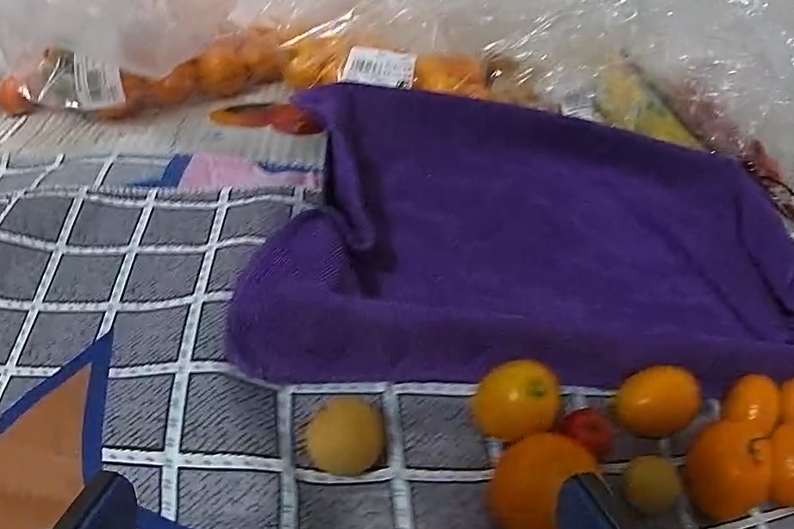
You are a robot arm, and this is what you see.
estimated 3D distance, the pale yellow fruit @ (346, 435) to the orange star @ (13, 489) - 128 mm
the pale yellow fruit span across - 31 mm
